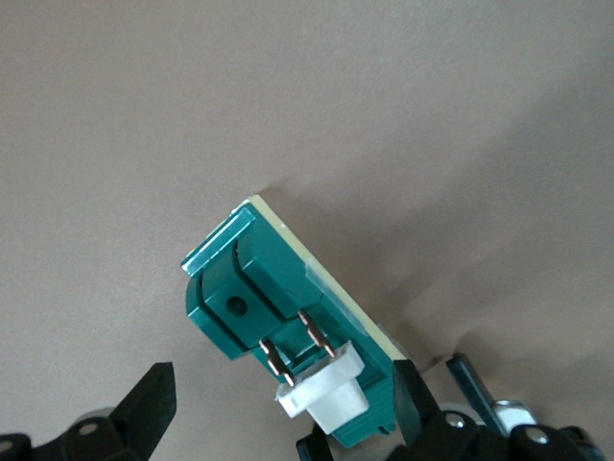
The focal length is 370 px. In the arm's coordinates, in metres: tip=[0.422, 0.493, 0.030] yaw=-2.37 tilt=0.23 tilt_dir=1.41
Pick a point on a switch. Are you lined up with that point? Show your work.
Switch: at (288, 327)
Spot straight below the gripper: (284, 367)
Offset right in the image ≈ 0.003 m
Offset up in the image ≈ 0.021 m
Image right, in the arm's axes = (cos(yaw), sin(yaw)) = (cos(-2.37), sin(-2.37)) = (-0.717, -0.697)
Image up, in the arm's axes = (-sin(yaw), cos(yaw)) = (0.697, -0.717)
Move = offset right · image right + offset up · image up = 0.003 · (-0.717, -0.697) + 0.021 · (0.697, -0.717) = (0.012, -0.017) m
Goal = tip + move = (0.422, 0.493) + (0.012, -0.017) = (0.434, 0.476) m
Length of the move = √(0.012² + (-0.017)²) = 0.021 m
Lined up (within 0.02 m)? 0.021 ≥ 0.02, so no
